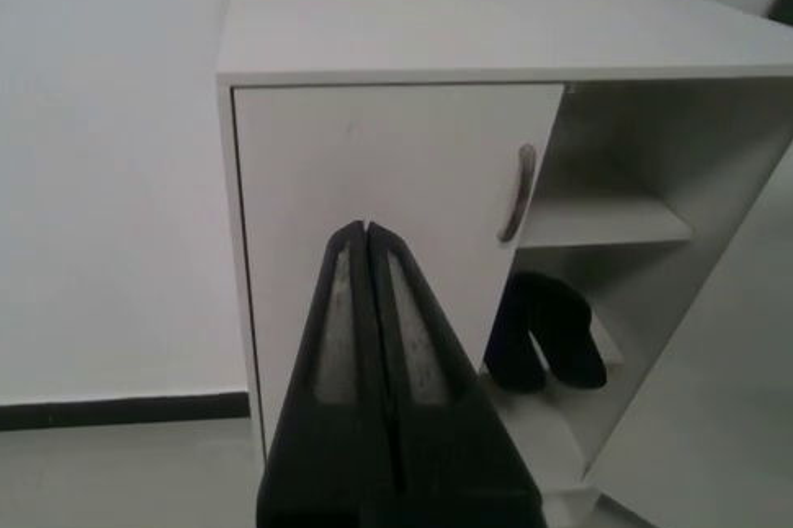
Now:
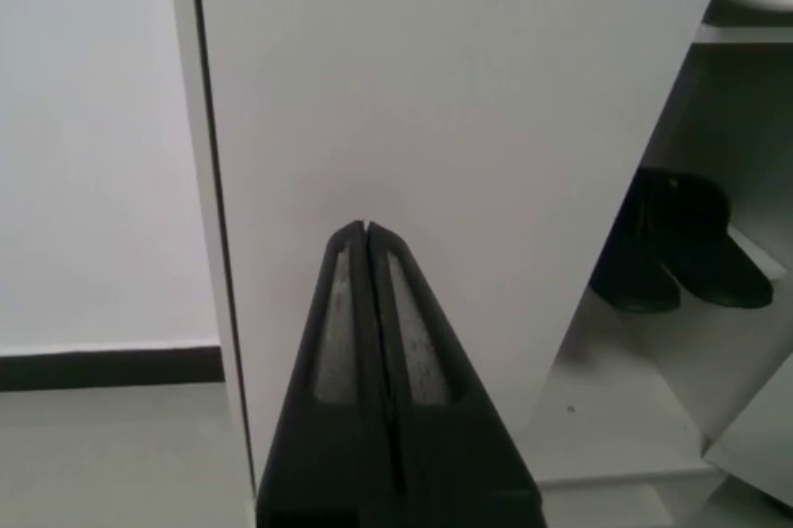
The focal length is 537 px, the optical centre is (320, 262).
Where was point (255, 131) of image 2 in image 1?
[282, 329]
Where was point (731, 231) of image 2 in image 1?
[593, 327]
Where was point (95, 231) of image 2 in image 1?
[151, 316]
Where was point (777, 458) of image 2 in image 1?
[622, 480]
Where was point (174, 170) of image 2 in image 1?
[210, 277]
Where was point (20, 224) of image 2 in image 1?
[97, 313]
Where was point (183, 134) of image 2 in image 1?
[218, 255]
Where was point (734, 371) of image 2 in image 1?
[599, 420]
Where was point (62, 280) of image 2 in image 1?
[124, 348]
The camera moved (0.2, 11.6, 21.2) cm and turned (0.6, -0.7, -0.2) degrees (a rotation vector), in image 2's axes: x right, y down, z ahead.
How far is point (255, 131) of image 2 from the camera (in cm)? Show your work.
Match in image 1: (282, 329)
Lens distortion: small
Without the rotation = (282, 329) rotated by (-0.6, 0.7, 0.2) degrees = (288, 335)
Disparity in y = 335 − 131 = 204 px
Pixels from centre = 335 − 262 = 73 px
Depth = (focal length × move down − pixels from centre × move ahead) / disparity = (537 × 11.6 − 73 × 21.2) / 204 = (6229.2 − 1547.6) / 204 = 4681.6 / 204 = 22.9 cm
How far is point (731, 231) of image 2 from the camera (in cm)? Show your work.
Match in image 1: (593, 327)
Lens distortion: small
Without the rotation = (593, 327) rotated by (-0.6, 0.7, 0.2) degrees = (601, 334)
Disparity in x = 601 − 731 = -130 px
Pixels from centre = 601 − 320 = 281 px
Depth = (focal length × move right − pixels from centre × move ahead) / disparity = (537 × 0.2 − 281 × 21.2) / (-130) = (107.4 − 5957.2) / (-130) = -5849.8 / (-130) = 45.0 cm
